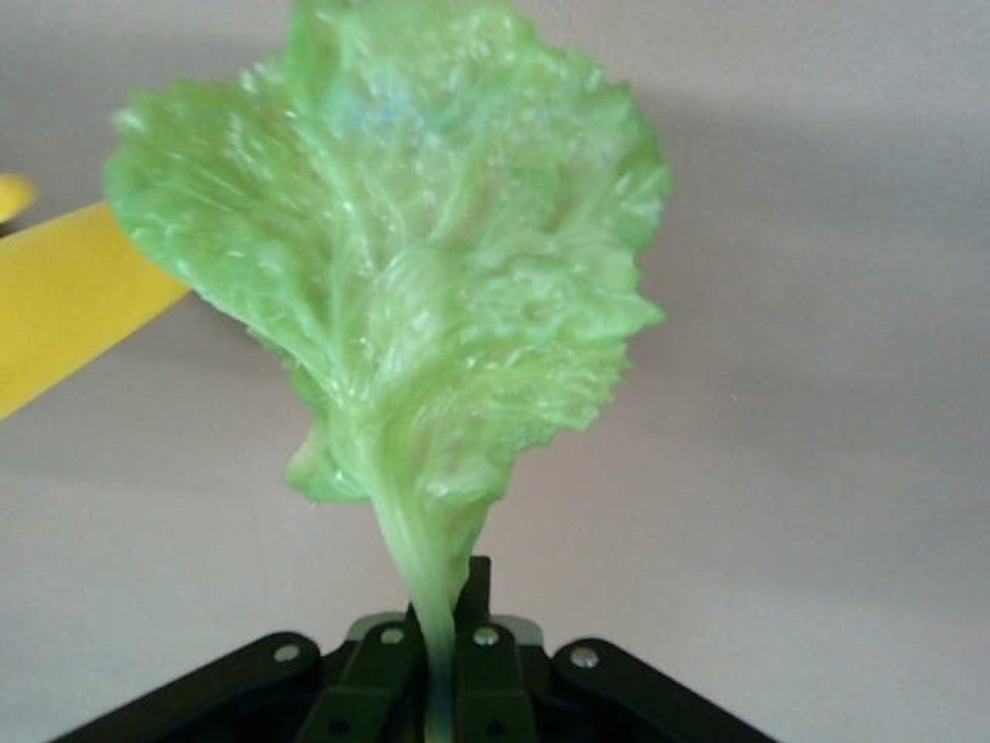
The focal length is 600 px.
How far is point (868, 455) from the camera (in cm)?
28.7
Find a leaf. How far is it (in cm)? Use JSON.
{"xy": [412, 279], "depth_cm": 13.5}
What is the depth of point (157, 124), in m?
0.14
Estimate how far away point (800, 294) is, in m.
0.25
